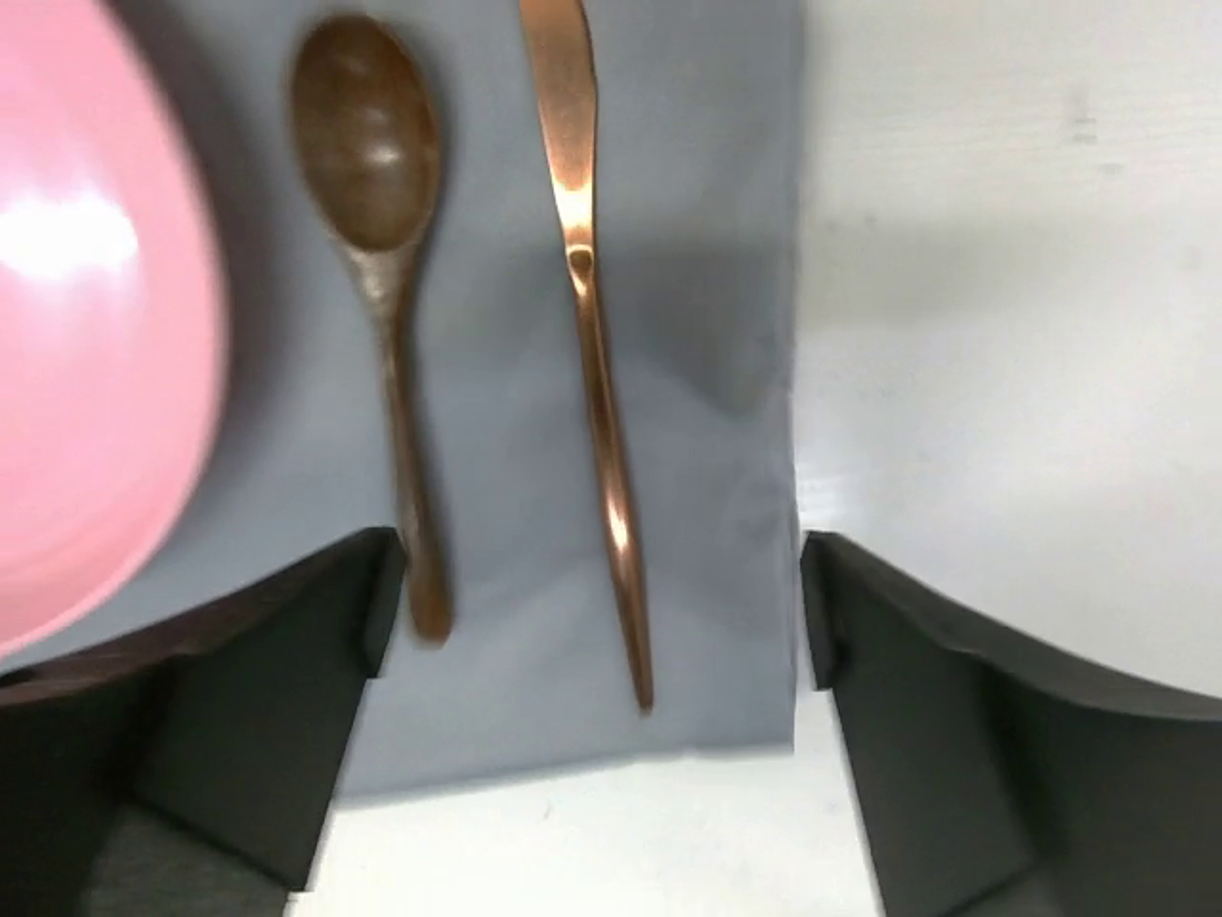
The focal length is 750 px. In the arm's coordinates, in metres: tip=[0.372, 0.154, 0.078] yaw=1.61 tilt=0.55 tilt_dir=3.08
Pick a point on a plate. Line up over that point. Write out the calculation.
Plate: at (111, 316)
Going straight down, the gripper lands at: (595, 453)
Offset right in the picture ≈ -0.118 m
Offset up in the picture ≈ 0.040 m
Picture right, in the arm's axes = (cos(yaw), sin(yaw)) = (cos(1.61), sin(1.61)) = (-0.039, 0.999)
Picture up, in the arm's axes = (-sin(yaw), cos(yaw)) = (-0.999, -0.039)
Move = offset right · picture right + offset up · picture up = -0.118 · (-0.039, 0.999) + 0.040 · (-0.999, -0.039) = (-0.035, -0.119) m
New position = tip + move = (0.372, 0.154) + (-0.035, -0.119) = (0.337, 0.035) m
Length of the move = √((-0.035)² + (-0.119)²) = 0.124 m
Lined up to begin with (within 0.02 m)? 0.124 ≥ 0.02, so no
